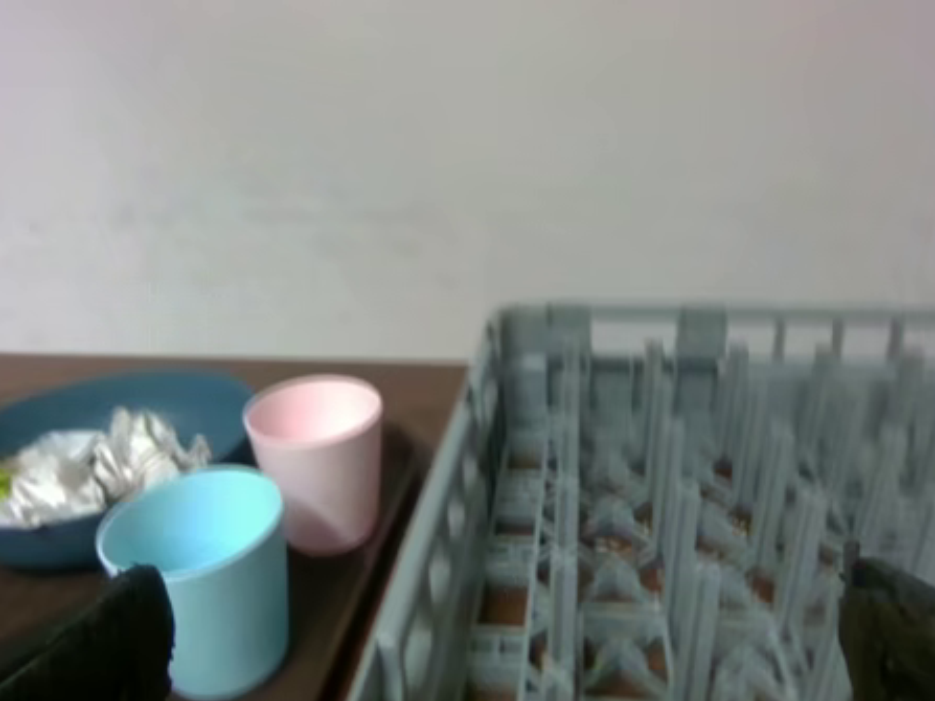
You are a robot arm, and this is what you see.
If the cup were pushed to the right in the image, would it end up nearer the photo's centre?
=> yes
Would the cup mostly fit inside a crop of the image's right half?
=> no
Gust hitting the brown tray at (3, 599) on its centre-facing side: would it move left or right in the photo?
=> left
